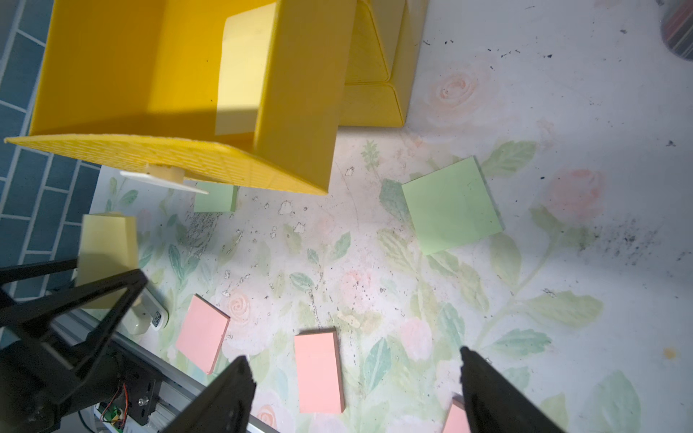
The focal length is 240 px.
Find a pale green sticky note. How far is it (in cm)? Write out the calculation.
Pixel: (448, 200)
Edges: (435, 171), (463, 244)
Apparent size = √((463 - 435)² + (244 - 171)²) = 78 px
Physical size ≈ 7.7 cm
Depth = focal length × physical size / apparent size = 240 × 7.7 / 78 = 23.7 cm
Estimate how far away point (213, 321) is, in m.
0.343
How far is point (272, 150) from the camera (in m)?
0.092
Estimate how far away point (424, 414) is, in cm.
23.7
